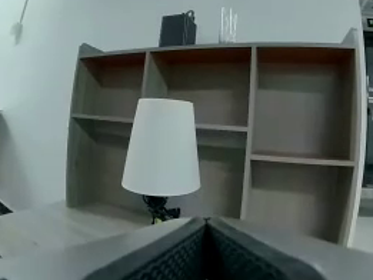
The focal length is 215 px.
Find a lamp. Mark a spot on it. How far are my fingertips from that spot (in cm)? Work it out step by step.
Where the fingertips would meet: pixel (191, 215), depth ≈ 10.7 cm
Lamp: pixel (160, 150), depth ≈ 35.8 cm
Ahead = object depth - fingertip depth = 35.8 - 10.7 = 25.1 cm
Right of the fingertips ≈ -6.8 cm
Down from the fingertips ≈ 0.9 cm
Total distance = √(ahead² + right² + down²) = √(25.1² + (-6.8)² + 0.9²) = 26.0 cm
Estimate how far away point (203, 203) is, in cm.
63.8
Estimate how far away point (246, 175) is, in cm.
48.5
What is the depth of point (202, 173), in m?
0.65
